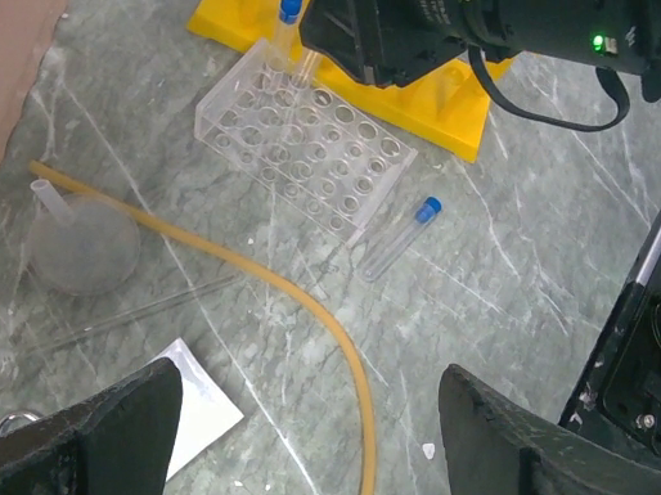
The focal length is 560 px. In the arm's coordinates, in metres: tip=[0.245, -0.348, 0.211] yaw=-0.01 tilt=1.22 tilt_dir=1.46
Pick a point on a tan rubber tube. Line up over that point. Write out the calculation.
Tan rubber tube: at (270, 279)
Where the gripper would land: (231, 437)
Gap right in the picture ≈ 0.018 m
Gap up in the picture ≈ 0.101 m
Picture right, in the arm's axes = (cos(yaw), sin(yaw)) = (cos(-0.01), sin(-0.01)) = (1.000, -0.010)
Picture up, in the arm's axes = (-sin(yaw), cos(yaw)) = (0.010, 1.000)
Move = gap right × picture right + gap up × picture up = 0.018 × (1.000, -0.010) + 0.101 × (0.010, 1.000) = (0.019, 0.101) m
New position = tip + move = (0.245, -0.348) + (0.019, 0.101) = (0.264, -0.247) m
Distance to move = √(0.019² + 0.101²) = 0.103 m
Lined up to begin with (within 0.02 m)? 0.103 ≥ 0.02, so no
